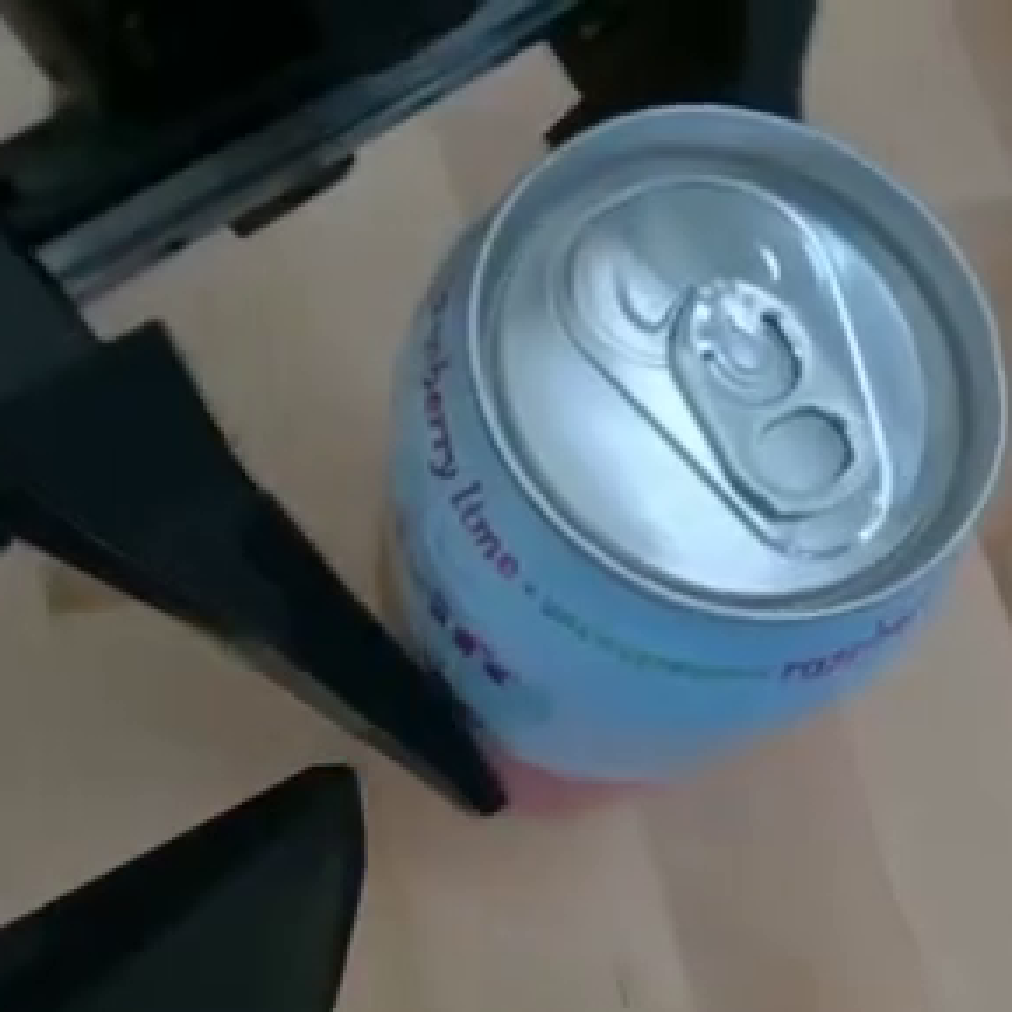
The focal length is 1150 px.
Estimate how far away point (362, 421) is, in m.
0.229
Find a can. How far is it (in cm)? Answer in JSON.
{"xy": [698, 460], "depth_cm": 11.3}
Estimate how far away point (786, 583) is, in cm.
11.3
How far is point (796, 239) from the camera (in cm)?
12.1
